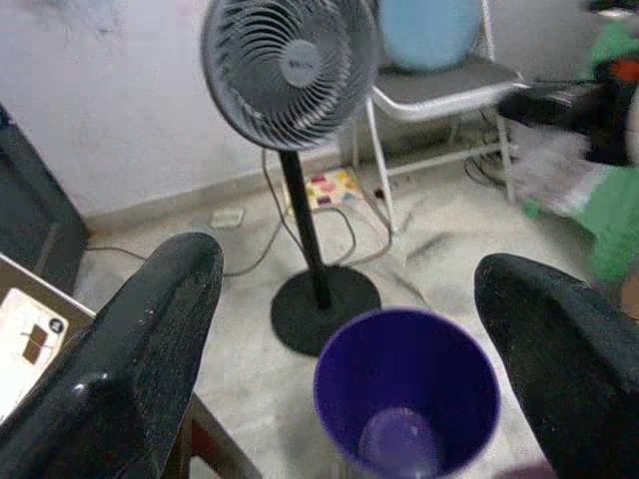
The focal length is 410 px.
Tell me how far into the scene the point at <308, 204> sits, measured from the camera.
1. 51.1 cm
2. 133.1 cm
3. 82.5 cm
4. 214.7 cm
3. 82.5 cm
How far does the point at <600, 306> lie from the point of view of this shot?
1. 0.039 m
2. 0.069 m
2. 0.069 m
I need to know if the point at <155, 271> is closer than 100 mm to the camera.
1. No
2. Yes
2. Yes
